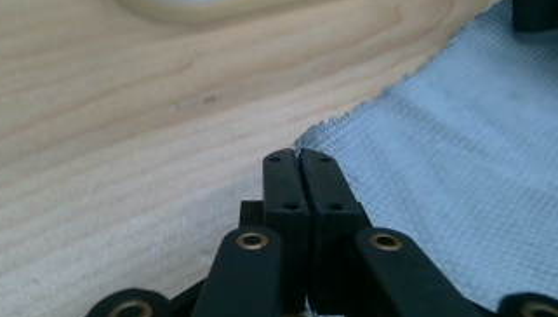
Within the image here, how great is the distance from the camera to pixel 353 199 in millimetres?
83

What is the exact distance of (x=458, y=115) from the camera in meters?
0.175

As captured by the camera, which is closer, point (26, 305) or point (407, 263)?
point (407, 263)

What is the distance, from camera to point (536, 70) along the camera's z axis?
21.1cm

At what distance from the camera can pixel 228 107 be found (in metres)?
0.147

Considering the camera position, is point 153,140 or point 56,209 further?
point 153,140

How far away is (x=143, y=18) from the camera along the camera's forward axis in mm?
165

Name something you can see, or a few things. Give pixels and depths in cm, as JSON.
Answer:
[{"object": "cloth", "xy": [499, 178], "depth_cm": 15.8}]

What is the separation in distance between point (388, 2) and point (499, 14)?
0.210 ft

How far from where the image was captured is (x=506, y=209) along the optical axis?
14.9 centimetres

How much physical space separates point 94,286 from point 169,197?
33mm

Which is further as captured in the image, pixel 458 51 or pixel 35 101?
pixel 458 51

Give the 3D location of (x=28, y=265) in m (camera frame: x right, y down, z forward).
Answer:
(-0.068, 0.029, 0.097)

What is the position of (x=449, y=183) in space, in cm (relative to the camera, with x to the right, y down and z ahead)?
(6.6, 1.0, 15.0)

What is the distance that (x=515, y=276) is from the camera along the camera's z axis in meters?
0.120

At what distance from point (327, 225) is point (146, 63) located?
110mm

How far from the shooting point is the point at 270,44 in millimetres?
175

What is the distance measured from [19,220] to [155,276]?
0.042 metres
